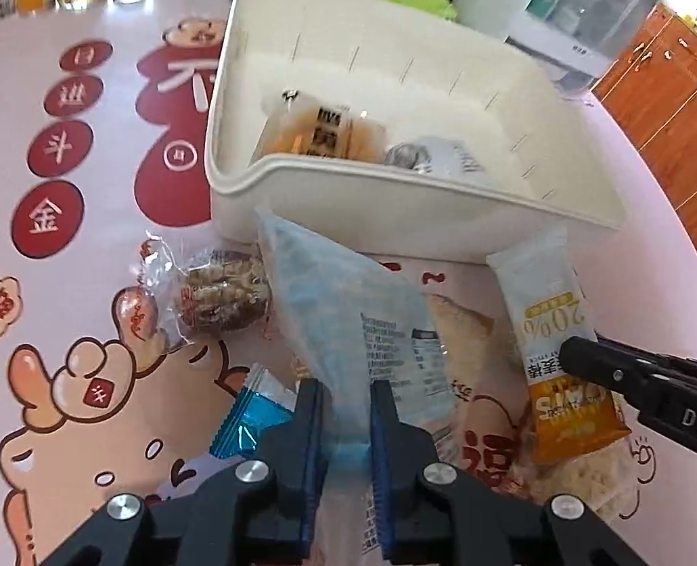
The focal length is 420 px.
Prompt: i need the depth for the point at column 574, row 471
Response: Roughly 22.1 centimeters

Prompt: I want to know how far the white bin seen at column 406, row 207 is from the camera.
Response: Roughly 23.0 centimeters

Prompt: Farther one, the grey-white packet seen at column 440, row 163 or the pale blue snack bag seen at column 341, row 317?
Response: The grey-white packet

